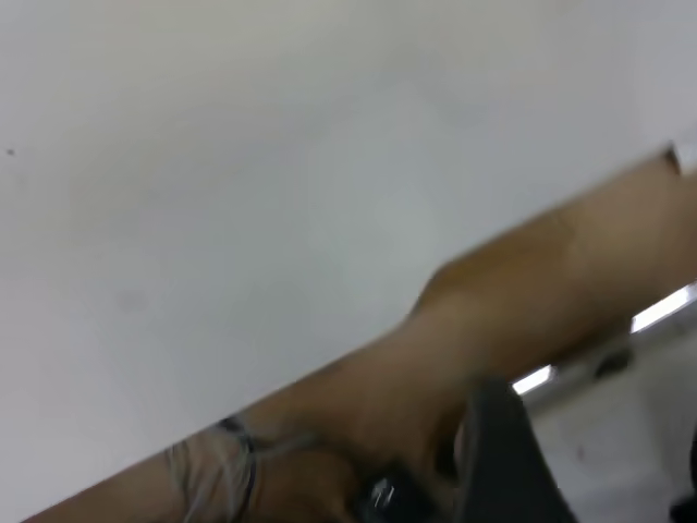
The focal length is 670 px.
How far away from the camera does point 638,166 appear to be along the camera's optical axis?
468 millimetres

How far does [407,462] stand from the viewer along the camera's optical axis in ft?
1.476

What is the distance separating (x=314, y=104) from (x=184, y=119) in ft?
0.302

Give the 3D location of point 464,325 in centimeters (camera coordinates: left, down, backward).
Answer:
(-7.4, 3.8, -45.7)

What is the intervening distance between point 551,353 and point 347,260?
0.500 ft

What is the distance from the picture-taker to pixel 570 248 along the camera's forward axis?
0.463 metres

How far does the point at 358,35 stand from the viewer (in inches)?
18.79

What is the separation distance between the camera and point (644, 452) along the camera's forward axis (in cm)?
44.7

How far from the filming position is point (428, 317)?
0.458 metres

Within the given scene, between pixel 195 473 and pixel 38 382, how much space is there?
0.122 metres

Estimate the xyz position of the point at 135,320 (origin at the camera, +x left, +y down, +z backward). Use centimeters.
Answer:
(15.0, 3.5, -45.8)

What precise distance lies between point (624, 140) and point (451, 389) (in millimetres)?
211

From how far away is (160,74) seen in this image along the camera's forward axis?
476 mm

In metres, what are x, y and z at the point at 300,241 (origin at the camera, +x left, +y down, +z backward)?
(0.039, -0.020, -0.462)

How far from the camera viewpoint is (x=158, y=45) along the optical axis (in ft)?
1.570

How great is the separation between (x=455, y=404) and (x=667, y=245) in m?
0.183

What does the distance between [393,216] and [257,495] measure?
0.692 feet

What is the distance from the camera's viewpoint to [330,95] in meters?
0.473
